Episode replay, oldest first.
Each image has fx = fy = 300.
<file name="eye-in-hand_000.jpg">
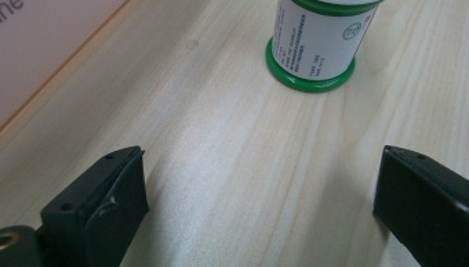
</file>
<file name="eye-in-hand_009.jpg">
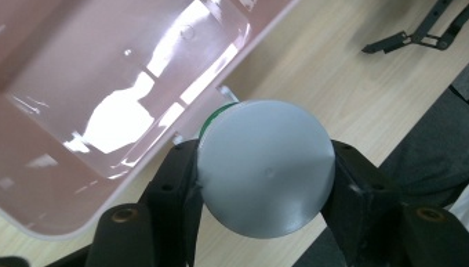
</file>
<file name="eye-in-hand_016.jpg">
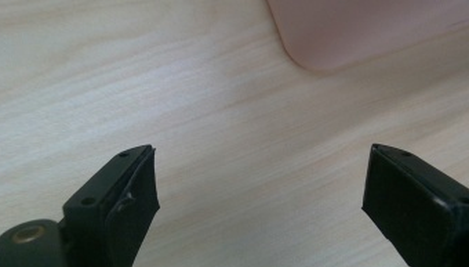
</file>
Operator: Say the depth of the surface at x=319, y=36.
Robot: Roughly 15.3 centimetres.
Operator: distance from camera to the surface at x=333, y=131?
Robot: About 17.9 centimetres.
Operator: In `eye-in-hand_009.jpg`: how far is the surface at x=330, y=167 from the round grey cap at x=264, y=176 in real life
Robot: Roughly 2.0 centimetres.
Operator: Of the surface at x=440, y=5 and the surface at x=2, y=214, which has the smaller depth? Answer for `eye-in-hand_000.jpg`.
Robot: The surface at x=2, y=214, I think.
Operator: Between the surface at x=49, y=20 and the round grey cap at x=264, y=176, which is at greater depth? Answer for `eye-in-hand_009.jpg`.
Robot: The surface at x=49, y=20, by depth.
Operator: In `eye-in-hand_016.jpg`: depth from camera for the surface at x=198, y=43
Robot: Depth: 16.2 centimetres.
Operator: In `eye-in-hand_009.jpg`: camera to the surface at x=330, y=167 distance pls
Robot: About 8.8 centimetres from the camera.
